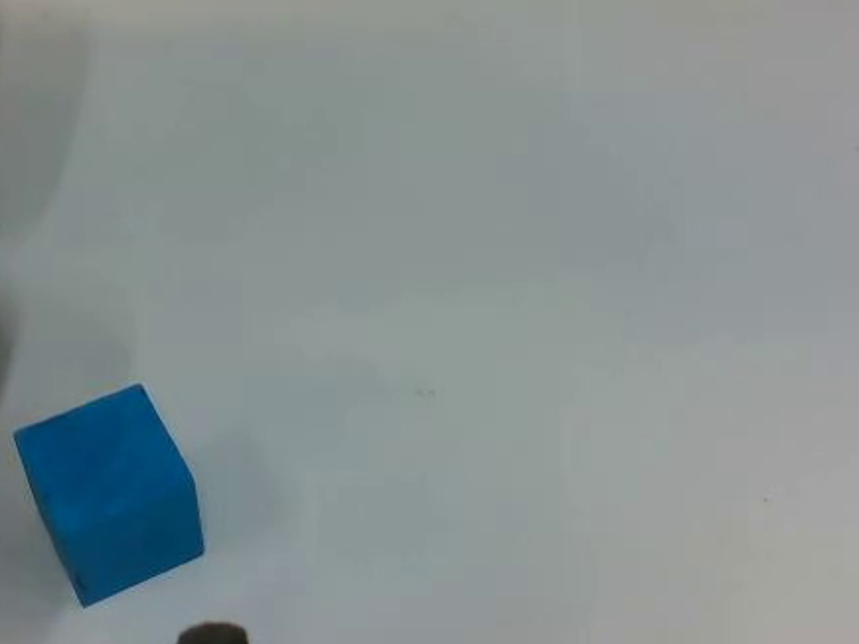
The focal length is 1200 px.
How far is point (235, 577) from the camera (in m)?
0.441
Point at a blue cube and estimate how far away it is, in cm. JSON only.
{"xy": [105, 471], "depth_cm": 41.2}
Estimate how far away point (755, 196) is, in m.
0.569
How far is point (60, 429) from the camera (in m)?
0.423
